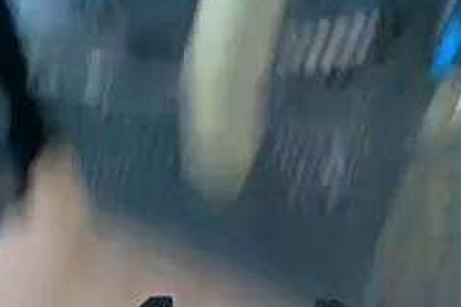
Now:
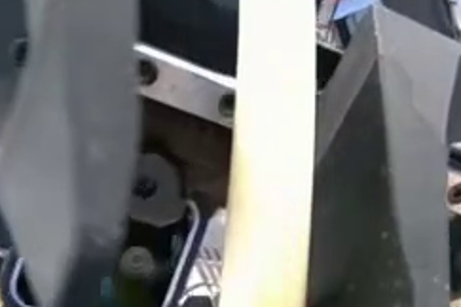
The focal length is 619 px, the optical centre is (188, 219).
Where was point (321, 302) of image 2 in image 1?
moved
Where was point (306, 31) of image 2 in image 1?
out of view
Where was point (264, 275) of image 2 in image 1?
moved
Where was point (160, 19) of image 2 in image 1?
out of view
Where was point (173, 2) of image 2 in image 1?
out of view
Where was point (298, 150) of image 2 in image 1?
out of view
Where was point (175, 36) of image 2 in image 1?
out of view
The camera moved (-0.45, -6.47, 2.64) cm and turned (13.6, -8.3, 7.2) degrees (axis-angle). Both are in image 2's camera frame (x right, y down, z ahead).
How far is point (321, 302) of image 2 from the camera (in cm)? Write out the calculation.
In image 1: it moved, so can't triangulate
Depth ≈ 8.5 cm
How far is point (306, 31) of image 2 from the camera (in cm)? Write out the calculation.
In image 1: out of view, so can't triangulate
Depth ≈ 8.4 cm
